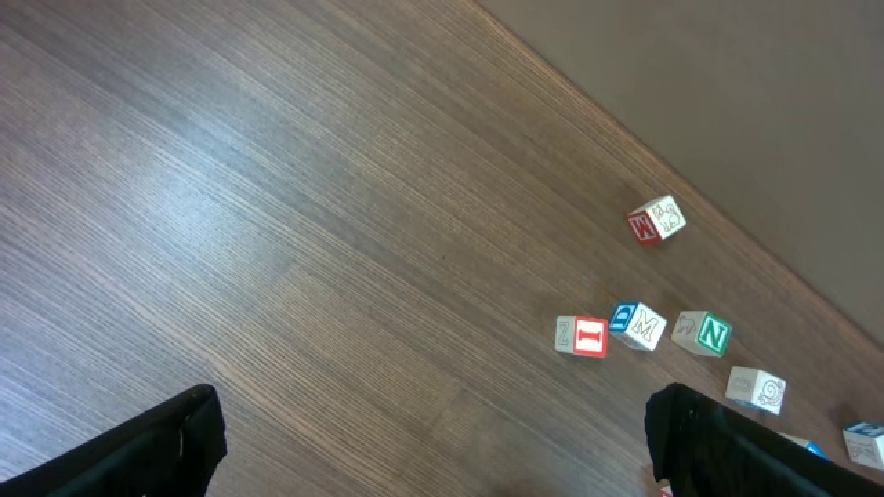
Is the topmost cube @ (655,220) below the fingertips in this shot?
no
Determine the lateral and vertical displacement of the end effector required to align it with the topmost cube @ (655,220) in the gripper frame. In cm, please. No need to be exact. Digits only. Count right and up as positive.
(18, -7)
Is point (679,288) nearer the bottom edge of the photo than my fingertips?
no
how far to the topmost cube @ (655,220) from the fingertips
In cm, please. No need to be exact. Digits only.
35
